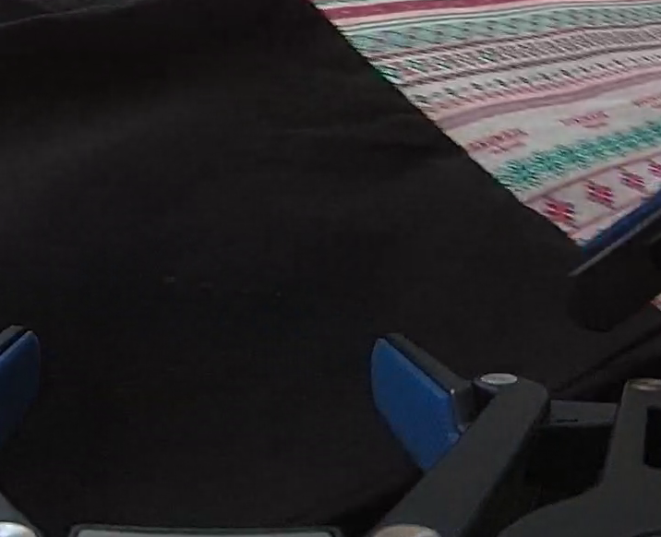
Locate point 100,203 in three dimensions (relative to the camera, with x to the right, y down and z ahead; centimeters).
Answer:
(-7.1, -2.0, 20.5)

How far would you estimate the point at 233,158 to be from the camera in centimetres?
23.9

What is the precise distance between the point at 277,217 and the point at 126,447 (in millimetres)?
95

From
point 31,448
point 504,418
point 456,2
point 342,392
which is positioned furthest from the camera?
point 456,2

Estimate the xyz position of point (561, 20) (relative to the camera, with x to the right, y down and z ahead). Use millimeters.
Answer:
(161, -160, 425)

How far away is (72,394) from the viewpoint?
15.9 cm

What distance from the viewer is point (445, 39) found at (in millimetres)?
369

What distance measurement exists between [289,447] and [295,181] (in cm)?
10.5

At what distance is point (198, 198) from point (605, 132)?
210 millimetres

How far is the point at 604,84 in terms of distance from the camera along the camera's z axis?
14.24 inches

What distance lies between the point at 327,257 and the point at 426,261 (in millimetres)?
33

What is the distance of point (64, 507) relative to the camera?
139mm

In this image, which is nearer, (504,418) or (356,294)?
(504,418)

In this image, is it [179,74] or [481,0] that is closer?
[179,74]

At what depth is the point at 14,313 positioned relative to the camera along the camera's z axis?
169mm

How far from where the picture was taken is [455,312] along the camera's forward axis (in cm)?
20.9

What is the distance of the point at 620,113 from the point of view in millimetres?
336

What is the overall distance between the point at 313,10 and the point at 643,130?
18.3 centimetres

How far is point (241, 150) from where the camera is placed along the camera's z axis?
244 mm

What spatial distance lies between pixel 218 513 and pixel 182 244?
87mm

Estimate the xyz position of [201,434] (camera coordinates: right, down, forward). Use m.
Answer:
(-0.030, 0.041, 0.162)

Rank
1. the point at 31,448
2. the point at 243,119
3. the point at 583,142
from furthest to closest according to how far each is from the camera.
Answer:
the point at 583,142 > the point at 243,119 > the point at 31,448

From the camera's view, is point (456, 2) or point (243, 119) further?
point (456, 2)
